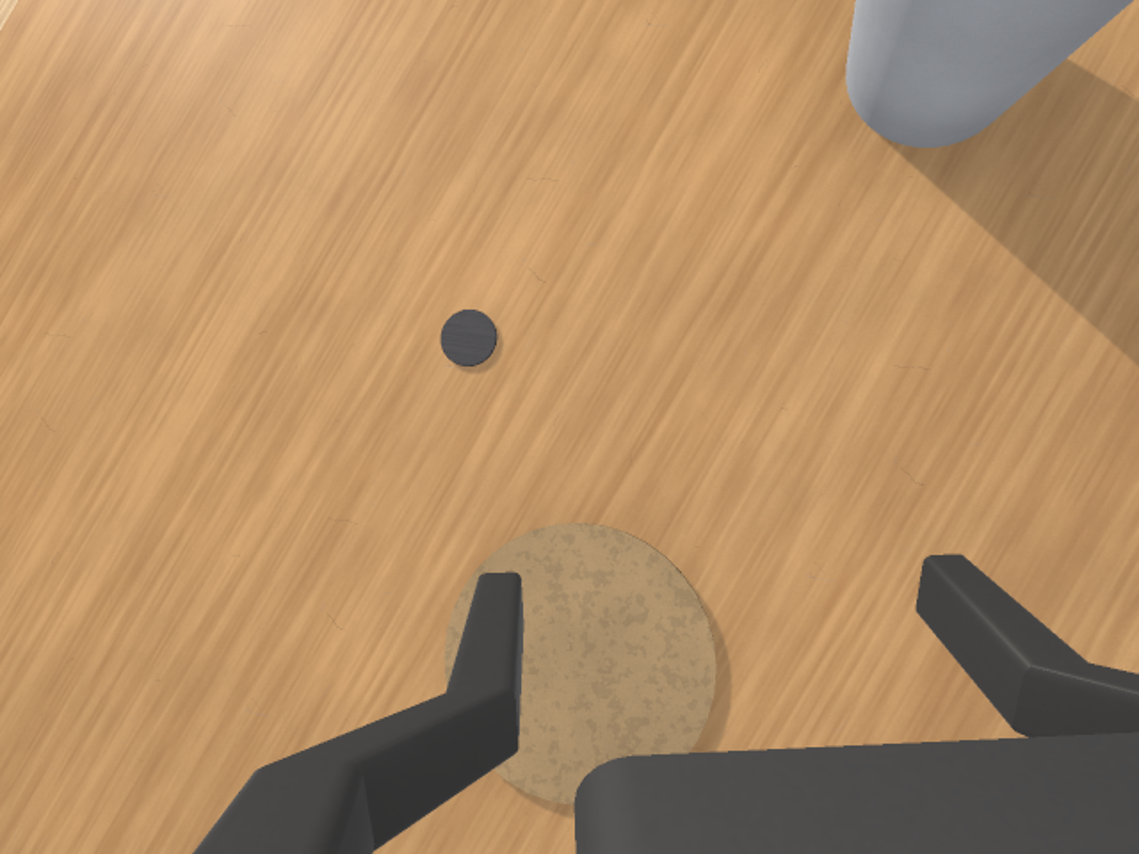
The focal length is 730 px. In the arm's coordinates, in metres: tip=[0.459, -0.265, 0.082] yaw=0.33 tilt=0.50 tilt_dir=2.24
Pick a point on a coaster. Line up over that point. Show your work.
Coaster: pixel (598, 653)
Going straight down, the gripper lands at: (702, 540)
Offset right in the picture ≈ -0.040 m
Offset up in the picture ≈ -0.040 m
Picture right, in the arm's axes = (cos(yaw), sin(yaw)) = (cos(0.33), sin(0.33)) = (0.946, 0.324)
Picture up, in the arm's axes = (-sin(yaw), cos(yaw)) = (-0.324, 0.946)
Move = offset right × picture right + offset up × picture up = -0.040 × (0.946, 0.324) + (-0.040) × (-0.324, 0.946) = (-0.025, -0.051) m
New position = tip + move = (0.459, -0.265) + (-0.025, -0.051) = (0.434, -0.316) m
Distance to move = √((-0.025)² + (-0.051)²) = 0.057 m
Lined up already (within 0.02 m)? 0.057 ≥ 0.02, so no
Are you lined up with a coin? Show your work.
Coin: pixel (468, 337)
Going straight down, the gripper lands at: (702, 540)
Offset right in the picture ≈ -0.089 m
Offset up in the picture ≈ 0.085 m
Picture right, in the arm's axes = (cos(yaw), sin(yaw)) = (cos(0.33), sin(0.33)) = (0.946, 0.324)
Picture up, in the arm's axes = (-sin(yaw), cos(yaw)) = (-0.324, 0.946)
Move = offset right × picture right + offset up × picture up = -0.089 × (0.946, 0.324) + 0.085 × (-0.324, 0.946) = (-0.112, 0.052) m
New position = tip + move = (0.459, -0.265) + (-0.112, 0.052) = (0.347, -0.213) m
Distance to move = √((-0.112)² + 0.052²) = 0.123 m
Lined up (within 0.02 m)? 0.123 ≥ 0.02, so no
